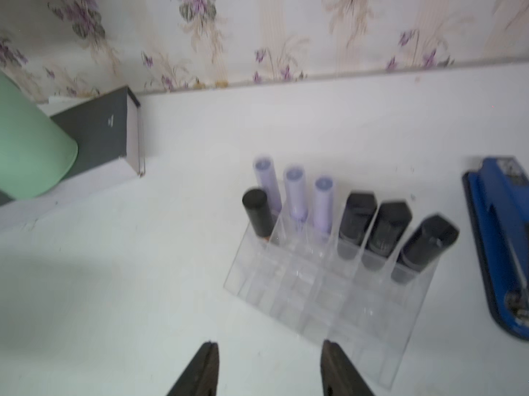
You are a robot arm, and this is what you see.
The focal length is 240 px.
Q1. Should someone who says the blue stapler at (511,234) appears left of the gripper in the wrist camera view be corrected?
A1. yes

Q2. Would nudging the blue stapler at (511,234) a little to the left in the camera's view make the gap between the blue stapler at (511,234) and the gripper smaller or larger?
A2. smaller

